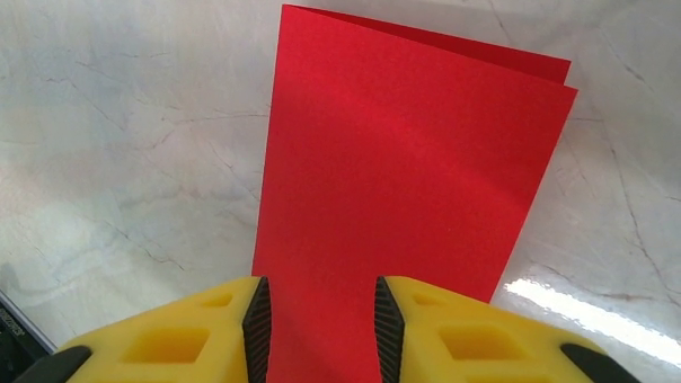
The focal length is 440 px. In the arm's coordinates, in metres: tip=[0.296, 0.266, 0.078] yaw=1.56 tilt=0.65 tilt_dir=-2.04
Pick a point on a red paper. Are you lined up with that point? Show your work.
Red paper: at (414, 136)
Going straight down, the gripper lands at: (426, 213)
Error right in the image ~ -0.004 m
Error up in the image ~ 0.025 m
Image right, in the arm's axes = (cos(yaw), sin(yaw)) = (cos(1.56), sin(1.56)) = (0.011, 1.000)
Image up, in the arm's axes = (-sin(yaw), cos(yaw)) = (-1.000, 0.011)
Move = error right * image right + error up * image up = -0.004 * (0.011, 1.000) + 0.025 * (-1.000, 0.011) = (-0.025, -0.004) m
Goal = tip + move = (0.296, 0.266) + (-0.025, -0.004) = (0.271, 0.262) m
Length of the move = sqrt((-0.025)**2 + (-0.004)**2) = 0.025 m
Lined up (within 0.02 m)? 0.025 >= 0.02, so no
